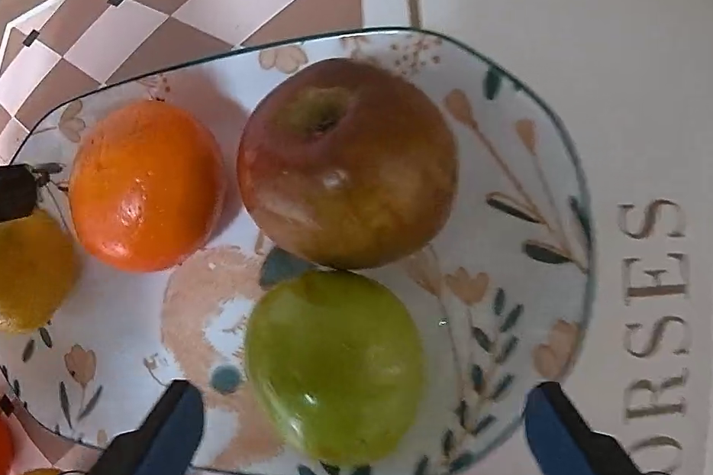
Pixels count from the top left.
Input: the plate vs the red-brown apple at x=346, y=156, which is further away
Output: the plate
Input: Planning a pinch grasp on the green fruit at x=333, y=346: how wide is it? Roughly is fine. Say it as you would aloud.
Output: fifty-one millimetres
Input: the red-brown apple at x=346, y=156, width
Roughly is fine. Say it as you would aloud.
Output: sixty-three millimetres
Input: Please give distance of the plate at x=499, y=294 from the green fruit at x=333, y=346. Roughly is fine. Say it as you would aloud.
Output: sixty-five millimetres
